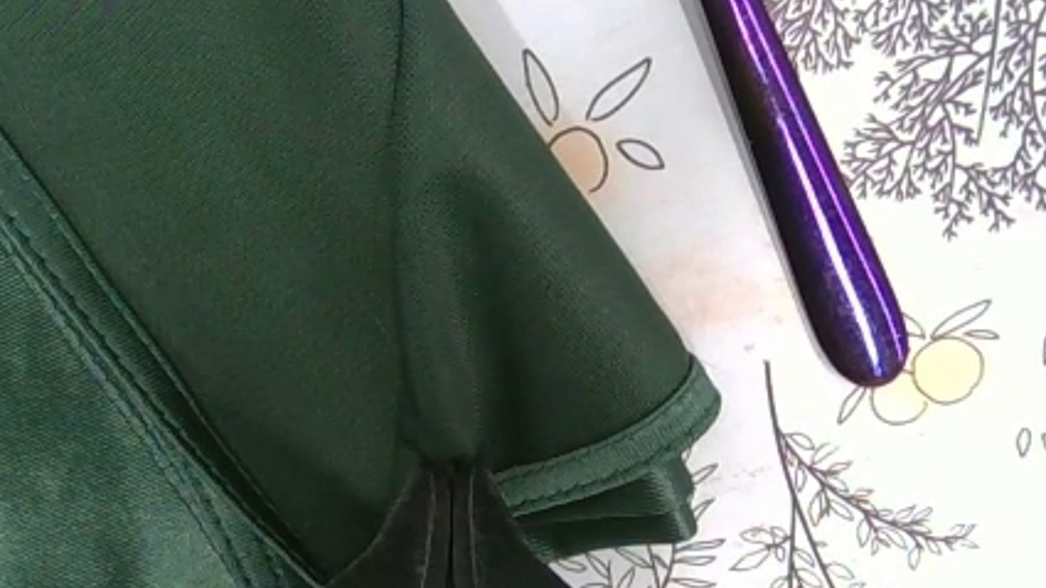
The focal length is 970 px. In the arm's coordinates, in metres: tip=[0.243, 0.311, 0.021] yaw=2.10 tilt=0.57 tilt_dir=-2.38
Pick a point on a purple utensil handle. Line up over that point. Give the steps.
Purple utensil handle: pixel (842, 284)
Where the gripper would land: (460, 474)
Error right in the picture: about 0.053 m
Error up in the picture: about 0.034 m
Picture right, in the arm's axes = (cos(yaw), sin(yaw)) = (cos(2.10), sin(2.10)) = (-0.505, 0.863)
Picture up, in the arm's axes = (-sin(yaw), cos(yaw)) = (-0.863, -0.505)
Move = error right * picture right + error up * picture up = 0.053 * (-0.505, 0.863) + 0.034 * (-0.863, -0.505) = (-0.056, 0.029) m
Target = tip + move = (0.243, 0.311) + (-0.056, 0.029) = (0.187, 0.340) m
Distance to move = sqrt((-0.056)^2 + 0.029^2) = 0.063 m
Lined up already (within 0.02 m)? 0.063 >= 0.02, so no
